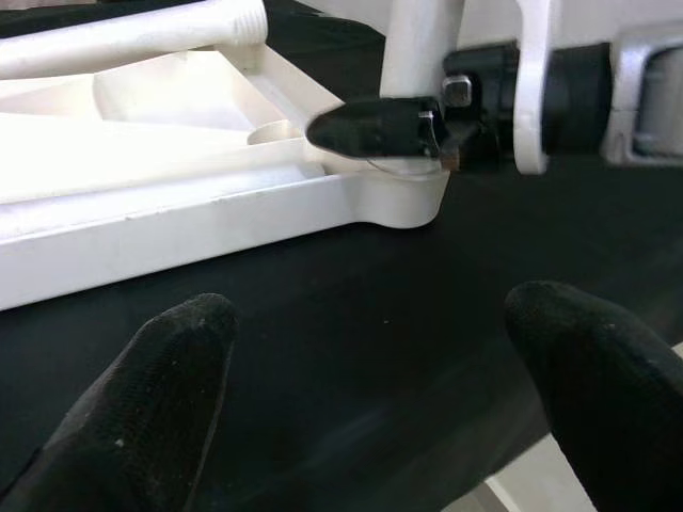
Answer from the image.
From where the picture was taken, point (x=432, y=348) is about 0.217 metres away.
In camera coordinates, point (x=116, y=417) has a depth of 0.059 metres.
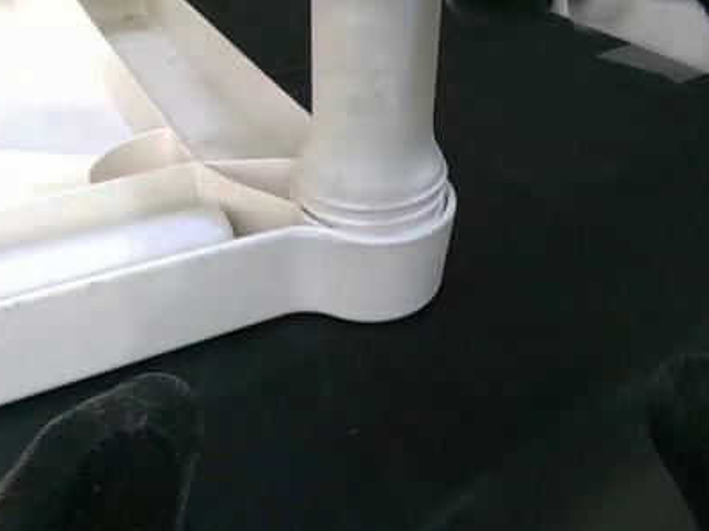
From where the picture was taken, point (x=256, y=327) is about 0.221 metres away.
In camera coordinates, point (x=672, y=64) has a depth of 0.428 metres.
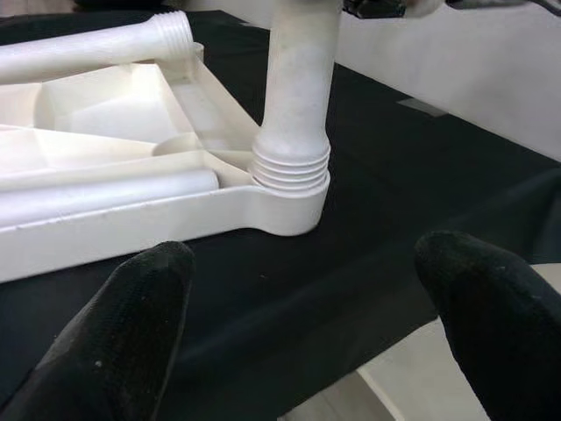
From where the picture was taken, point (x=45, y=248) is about 0.168 metres away.
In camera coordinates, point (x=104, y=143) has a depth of 0.232 metres.
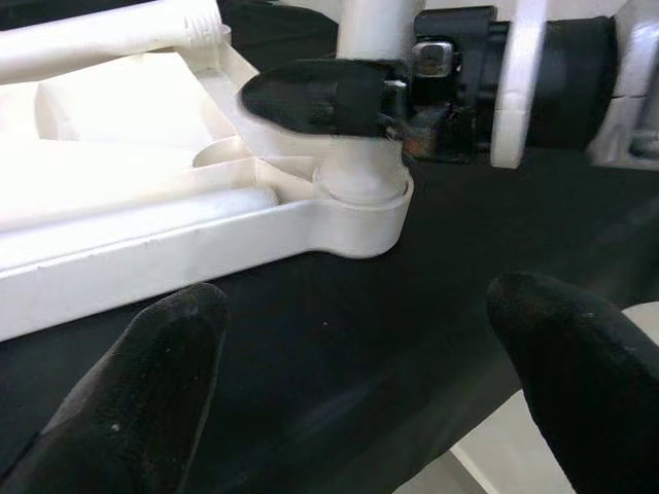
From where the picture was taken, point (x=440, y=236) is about 0.264 metres away.
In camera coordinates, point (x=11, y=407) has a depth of 0.161 metres.
